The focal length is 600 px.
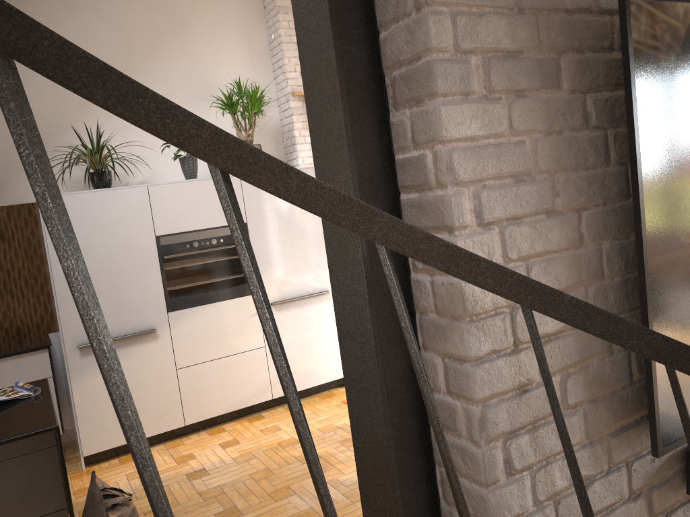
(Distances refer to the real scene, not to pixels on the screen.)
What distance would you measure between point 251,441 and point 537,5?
404 cm

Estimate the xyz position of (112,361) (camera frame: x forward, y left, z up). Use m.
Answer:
(0.62, 0.24, -0.13)

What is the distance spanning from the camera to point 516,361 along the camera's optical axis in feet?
3.33

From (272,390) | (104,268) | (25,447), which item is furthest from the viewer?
(272,390)

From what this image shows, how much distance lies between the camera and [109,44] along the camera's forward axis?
5155mm

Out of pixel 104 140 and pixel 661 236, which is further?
pixel 104 140

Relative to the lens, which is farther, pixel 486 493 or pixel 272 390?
pixel 272 390

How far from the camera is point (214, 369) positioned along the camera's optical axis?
4772mm

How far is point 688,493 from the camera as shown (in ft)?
4.02

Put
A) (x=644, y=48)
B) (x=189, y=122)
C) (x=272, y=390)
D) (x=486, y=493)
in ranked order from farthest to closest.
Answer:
1. (x=272, y=390)
2. (x=644, y=48)
3. (x=486, y=493)
4. (x=189, y=122)

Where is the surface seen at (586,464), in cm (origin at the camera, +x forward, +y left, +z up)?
(110, -44, -43)

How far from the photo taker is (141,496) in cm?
378

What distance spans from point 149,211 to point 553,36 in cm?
394

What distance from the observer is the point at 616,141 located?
115 cm

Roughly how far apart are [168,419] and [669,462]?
405 centimetres

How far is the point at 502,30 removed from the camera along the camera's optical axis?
3.31 feet

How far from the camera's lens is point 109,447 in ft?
14.4

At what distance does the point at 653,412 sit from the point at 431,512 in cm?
45

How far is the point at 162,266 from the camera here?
4.58 metres

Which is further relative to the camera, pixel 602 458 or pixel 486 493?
pixel 602 458

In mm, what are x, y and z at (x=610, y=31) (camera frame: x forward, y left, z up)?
(1144, -509, 386)

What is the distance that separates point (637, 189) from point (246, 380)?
4270mm

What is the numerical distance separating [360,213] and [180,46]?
5.17 m
